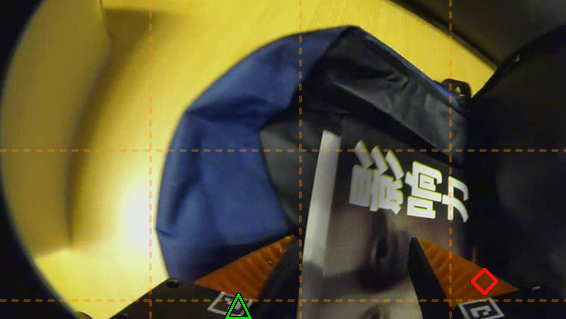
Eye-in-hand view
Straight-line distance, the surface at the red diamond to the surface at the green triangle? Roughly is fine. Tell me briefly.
About 100 mm apart.
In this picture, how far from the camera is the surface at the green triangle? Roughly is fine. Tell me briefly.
Maybe 75 mm.
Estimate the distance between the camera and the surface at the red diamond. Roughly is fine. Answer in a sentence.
The depth is 66 mm.
